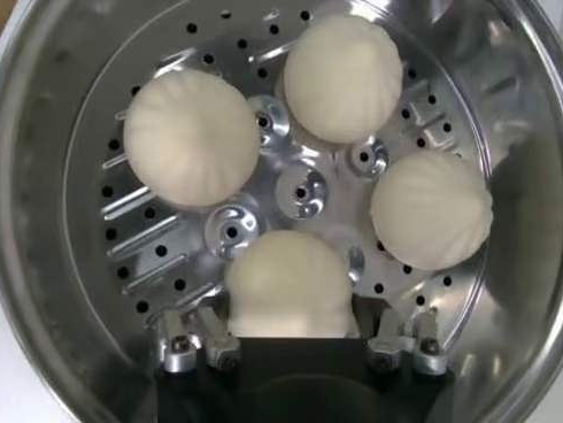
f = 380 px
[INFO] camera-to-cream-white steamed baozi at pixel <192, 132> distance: 193 mm
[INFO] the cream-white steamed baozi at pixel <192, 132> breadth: 72 mm
